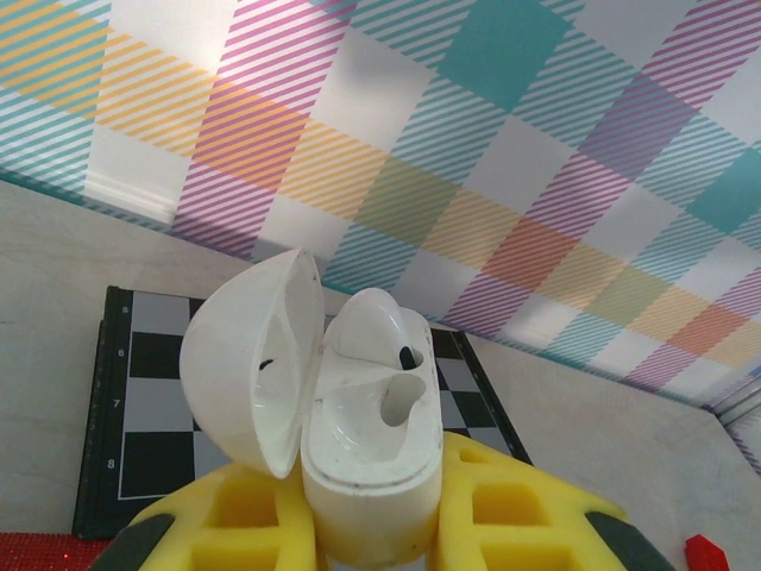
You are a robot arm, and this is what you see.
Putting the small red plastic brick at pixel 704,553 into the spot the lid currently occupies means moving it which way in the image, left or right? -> left
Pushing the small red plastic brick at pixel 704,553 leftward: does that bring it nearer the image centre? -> yes
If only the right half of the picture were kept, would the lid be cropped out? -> yes
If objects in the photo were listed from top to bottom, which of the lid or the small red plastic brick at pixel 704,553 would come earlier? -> the lid
